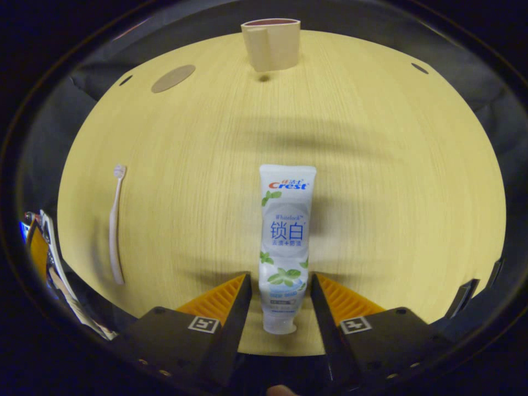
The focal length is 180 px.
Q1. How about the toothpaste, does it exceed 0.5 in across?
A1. Yes

